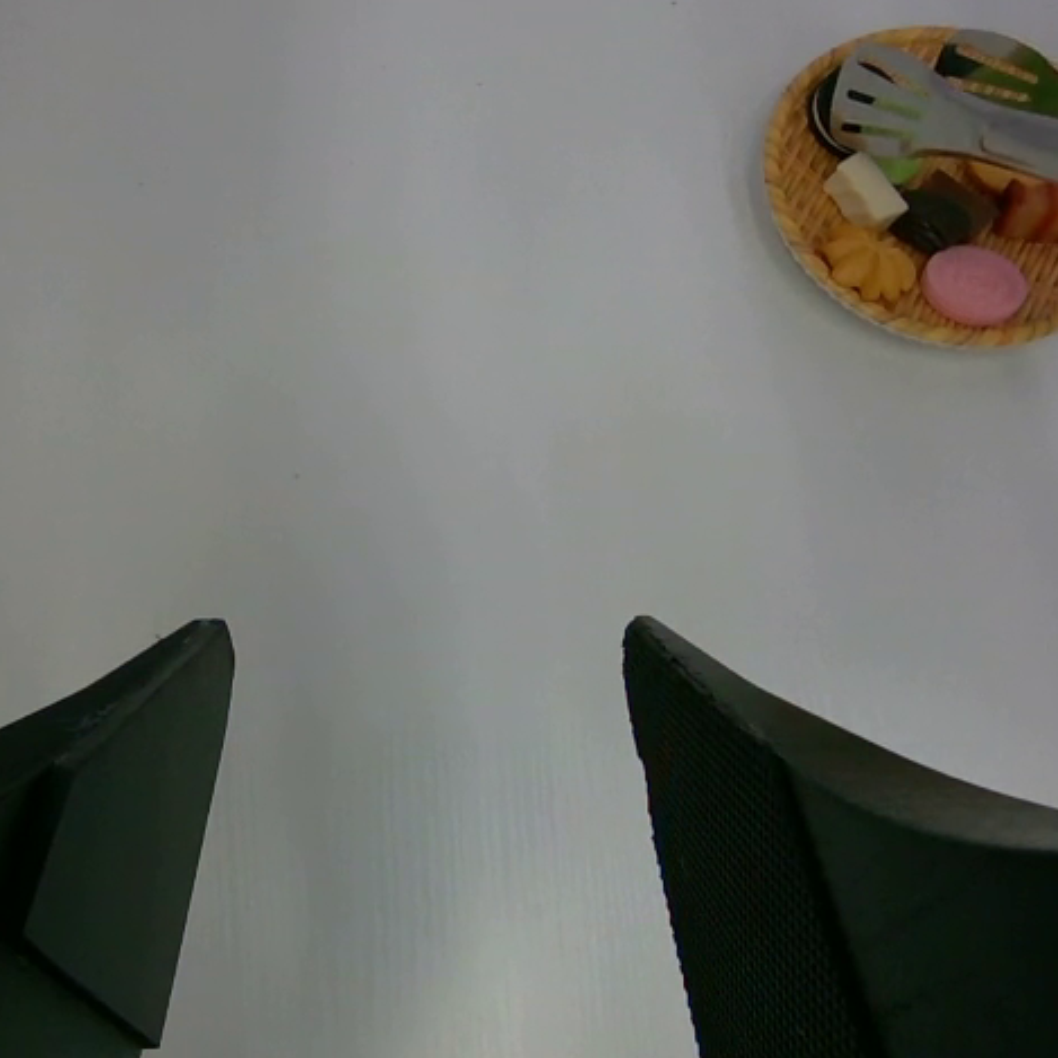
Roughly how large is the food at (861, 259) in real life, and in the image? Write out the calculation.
Real size ≈ 4.3 cm
Endpoints: (828, 240), (909, 288)
Apparent size = √((909 - 828)² + (288 - 240)²) = 94 px
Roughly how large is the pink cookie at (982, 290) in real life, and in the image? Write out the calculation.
Real size ≈ 4.4 cm
Endpoints: (927, 263), (1018, 309)
Apparent size = √((1018 - 927)² + (309 - 263)²) = 102 px
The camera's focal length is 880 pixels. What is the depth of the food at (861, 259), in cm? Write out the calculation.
Distance = focal length × real size / apparent size = 880 × 4.3 / 94 = 40.3 cm
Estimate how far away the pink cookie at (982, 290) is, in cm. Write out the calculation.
Distance = focal length × real size / apparent size = 880 × 4.4 / 102 = 38.0 cm
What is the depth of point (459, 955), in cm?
34.7
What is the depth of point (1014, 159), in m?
0.365
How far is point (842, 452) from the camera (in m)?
0.400
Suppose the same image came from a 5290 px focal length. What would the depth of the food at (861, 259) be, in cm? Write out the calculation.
Distance = focal length × real size / apparent size = 5290 × 4.3 / 94 = 242.0 cm
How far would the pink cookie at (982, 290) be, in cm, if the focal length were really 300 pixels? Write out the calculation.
Distance = focal length × real size / apparent size = 300 × 4.4 / 102 = 12.9 cm
